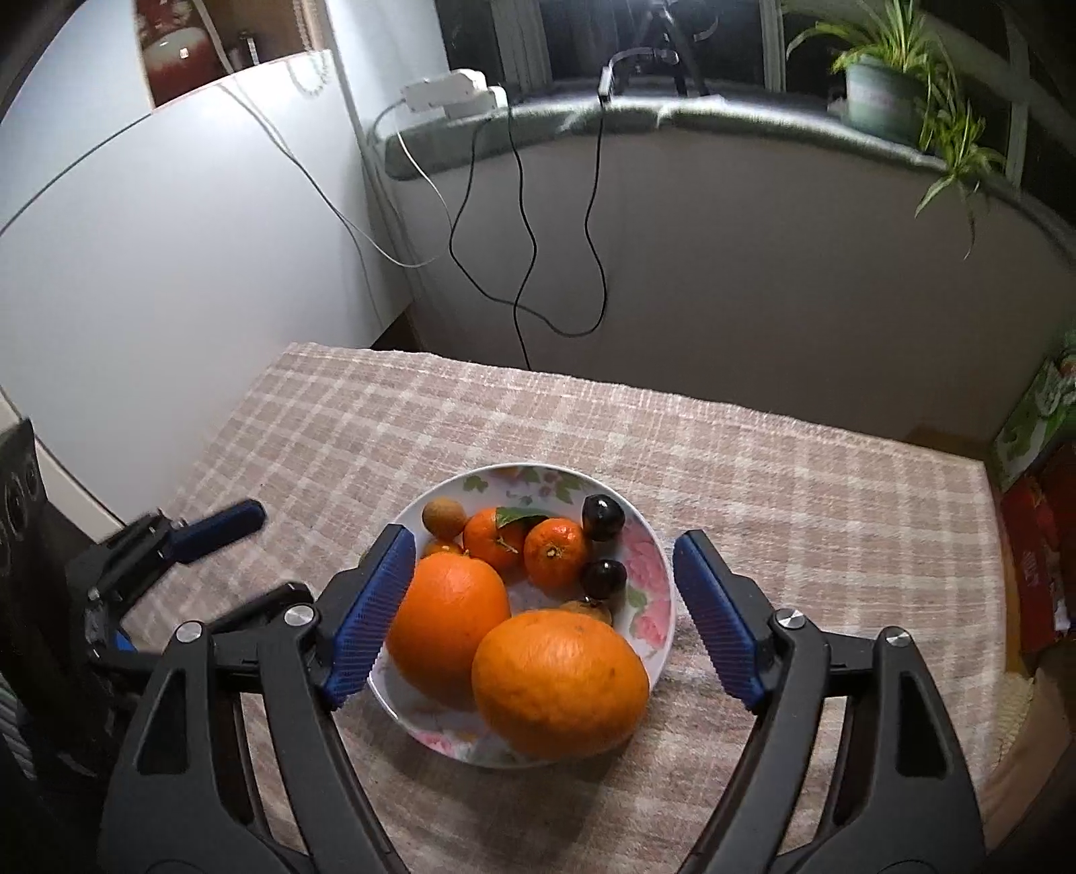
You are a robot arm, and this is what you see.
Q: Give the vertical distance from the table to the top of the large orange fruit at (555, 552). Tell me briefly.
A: Its top is 41 millimetres up.
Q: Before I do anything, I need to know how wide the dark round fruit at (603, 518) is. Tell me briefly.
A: I'd estimate 23 millimetres.
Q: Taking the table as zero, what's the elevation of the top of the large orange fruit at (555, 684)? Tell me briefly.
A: It reaches 93 millimetres.
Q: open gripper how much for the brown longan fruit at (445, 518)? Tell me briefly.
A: Roughly 26 millimetres.
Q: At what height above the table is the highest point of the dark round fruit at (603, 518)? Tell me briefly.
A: Its top is 48 millimetres up.
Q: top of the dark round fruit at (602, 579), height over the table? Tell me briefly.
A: Its top is 39 millimetres up.
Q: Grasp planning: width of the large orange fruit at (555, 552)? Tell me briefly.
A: That'd be about 36 millimetres.
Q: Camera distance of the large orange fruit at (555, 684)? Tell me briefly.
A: 122 millimetres or so.
